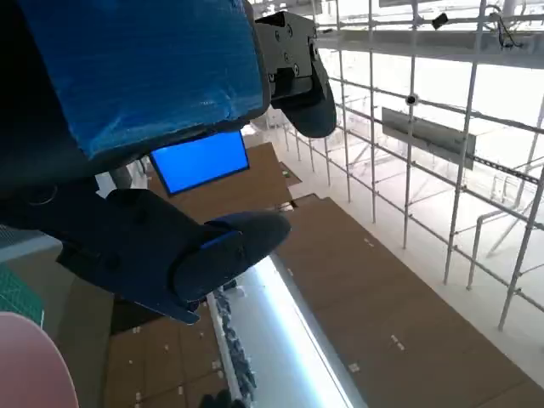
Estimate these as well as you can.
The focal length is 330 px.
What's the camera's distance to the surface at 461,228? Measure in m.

3.014

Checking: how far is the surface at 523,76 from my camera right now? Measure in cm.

221.8

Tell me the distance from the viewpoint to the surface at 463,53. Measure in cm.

244.4

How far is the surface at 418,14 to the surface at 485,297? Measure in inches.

94.3

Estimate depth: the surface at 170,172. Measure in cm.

143.2

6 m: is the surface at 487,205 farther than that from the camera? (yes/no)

No

